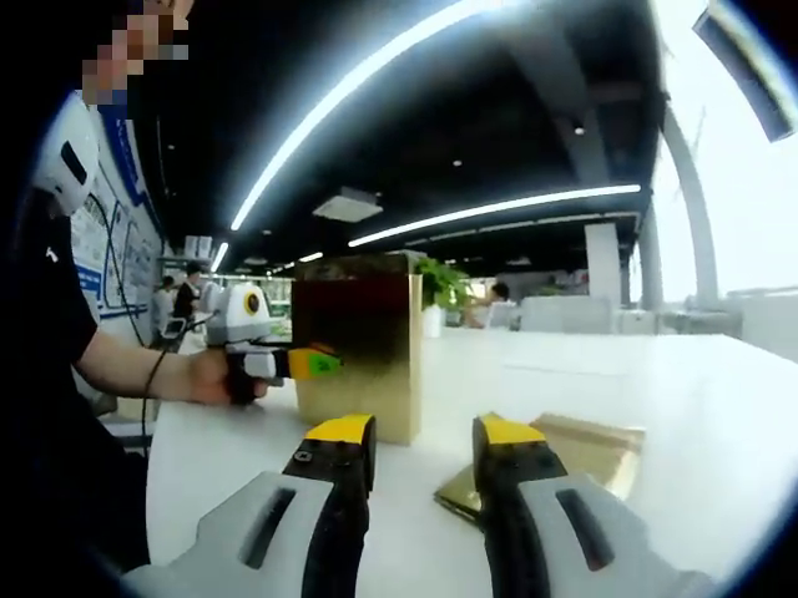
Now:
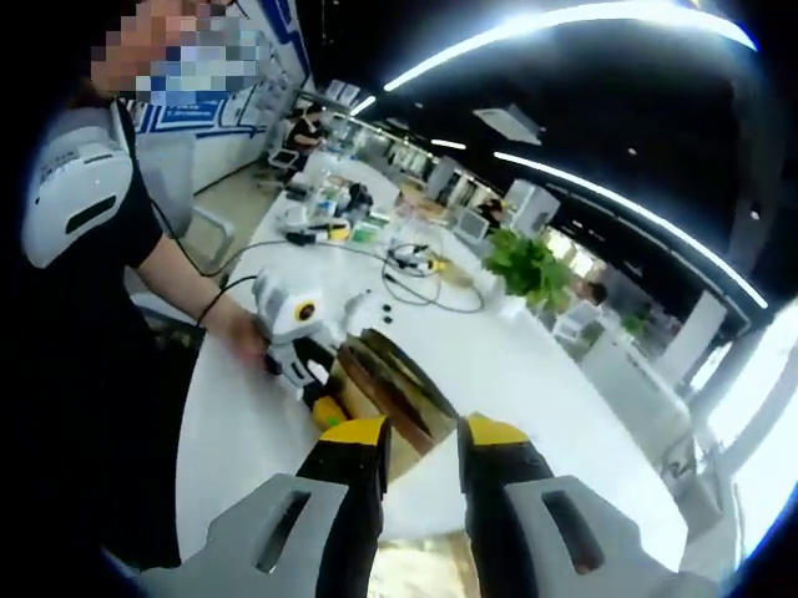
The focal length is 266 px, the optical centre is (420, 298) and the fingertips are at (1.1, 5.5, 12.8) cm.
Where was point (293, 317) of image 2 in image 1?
[242, 306]
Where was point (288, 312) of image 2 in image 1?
[237, 300]
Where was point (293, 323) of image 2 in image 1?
[244, 315]
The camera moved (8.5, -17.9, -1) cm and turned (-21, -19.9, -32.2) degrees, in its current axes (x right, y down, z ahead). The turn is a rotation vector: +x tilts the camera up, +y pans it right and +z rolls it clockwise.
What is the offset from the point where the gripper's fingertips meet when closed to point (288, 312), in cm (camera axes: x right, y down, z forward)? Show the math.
In image 1: (237, 300)
Lens distortion: too large to triangulate
Depth ~ 26.2 cm
Right of the camera ~ -14.3 cm
Down from the camera ~ 1.5 cm
From the fingertips = (right, down, depth) - fingertips = (-14.3, 1.5, 26.2) - (1.1, 5.5, 12.8) = (-15.4, -4.0, 13.4) cm
Would closing now pinch that exact spot? no
